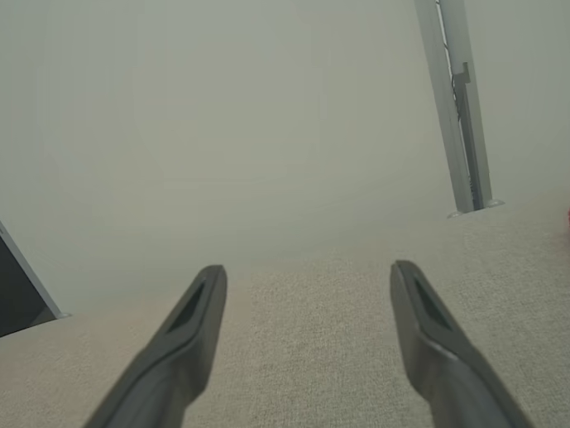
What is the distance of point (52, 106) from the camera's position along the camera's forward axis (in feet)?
2.640

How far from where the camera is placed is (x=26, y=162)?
85.7 centimetres

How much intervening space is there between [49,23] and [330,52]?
49.8 cm

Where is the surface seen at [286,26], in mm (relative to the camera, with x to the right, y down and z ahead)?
(3, -314, 704)

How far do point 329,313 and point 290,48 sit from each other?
51.3cm

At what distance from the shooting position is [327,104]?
737mm

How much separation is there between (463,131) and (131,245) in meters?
0.708

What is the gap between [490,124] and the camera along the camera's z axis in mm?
711

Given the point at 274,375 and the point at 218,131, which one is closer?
the point at 274,375

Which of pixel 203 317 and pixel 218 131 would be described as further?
pixel 218 131

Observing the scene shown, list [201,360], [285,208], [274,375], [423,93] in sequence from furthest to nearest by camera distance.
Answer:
1. [285,208]
2. [423,93]
3. [274,375]
4. [201,360]

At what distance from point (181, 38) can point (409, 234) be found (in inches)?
20.89

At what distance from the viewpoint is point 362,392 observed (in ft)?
0.860

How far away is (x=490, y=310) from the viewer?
0.295m

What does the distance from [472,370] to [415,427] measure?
188 millimetres

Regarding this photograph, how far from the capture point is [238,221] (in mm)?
840

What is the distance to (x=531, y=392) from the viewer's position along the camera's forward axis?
22.1cm

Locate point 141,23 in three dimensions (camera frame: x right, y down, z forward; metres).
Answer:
(-0.246, -0.327, 0.732)

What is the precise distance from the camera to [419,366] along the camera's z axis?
0.267 ft

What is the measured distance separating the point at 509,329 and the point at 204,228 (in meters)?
0.672

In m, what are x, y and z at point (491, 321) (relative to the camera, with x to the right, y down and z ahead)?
(0.149, 0.077, 0.283)

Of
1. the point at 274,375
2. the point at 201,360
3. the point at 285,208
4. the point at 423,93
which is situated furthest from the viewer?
the point at 285,208

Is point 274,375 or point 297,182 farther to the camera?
point 297,182
